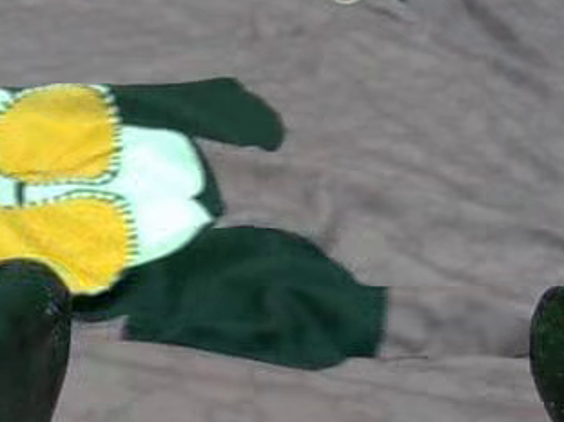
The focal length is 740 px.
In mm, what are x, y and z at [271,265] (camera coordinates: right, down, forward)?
(-5, 22, 297)

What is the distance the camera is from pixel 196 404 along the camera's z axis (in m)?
0.22

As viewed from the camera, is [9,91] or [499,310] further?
[9,91]

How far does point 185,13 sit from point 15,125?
21.8cm

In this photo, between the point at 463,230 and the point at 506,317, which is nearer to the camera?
the point at 506,317

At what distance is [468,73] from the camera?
0.51 m

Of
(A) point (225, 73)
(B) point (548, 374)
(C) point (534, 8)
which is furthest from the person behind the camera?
(C) point (534, 8)

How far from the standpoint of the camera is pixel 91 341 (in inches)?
9.66

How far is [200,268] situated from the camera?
291mm

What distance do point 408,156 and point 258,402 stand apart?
217 millimetres

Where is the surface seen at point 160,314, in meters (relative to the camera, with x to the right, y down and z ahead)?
(-0.045, 0.038, 0.268)

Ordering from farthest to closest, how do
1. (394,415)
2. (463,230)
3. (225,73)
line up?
(225,73) > (463,230) > (394,415)

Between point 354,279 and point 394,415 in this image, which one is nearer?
point 394,415

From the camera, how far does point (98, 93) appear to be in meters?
0.39

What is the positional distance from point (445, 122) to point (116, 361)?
0.921 feet

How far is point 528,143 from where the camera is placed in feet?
1.43

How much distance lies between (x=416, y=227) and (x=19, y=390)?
0.27 metres

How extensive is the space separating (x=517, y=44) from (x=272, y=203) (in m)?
0.33

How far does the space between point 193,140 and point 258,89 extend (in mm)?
90

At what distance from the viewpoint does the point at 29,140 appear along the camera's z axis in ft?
1.17

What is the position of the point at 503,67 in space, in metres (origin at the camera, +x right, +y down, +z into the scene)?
(0.154, -0.100, 0.528)

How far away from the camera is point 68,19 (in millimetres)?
503

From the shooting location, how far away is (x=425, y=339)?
0.887 ft
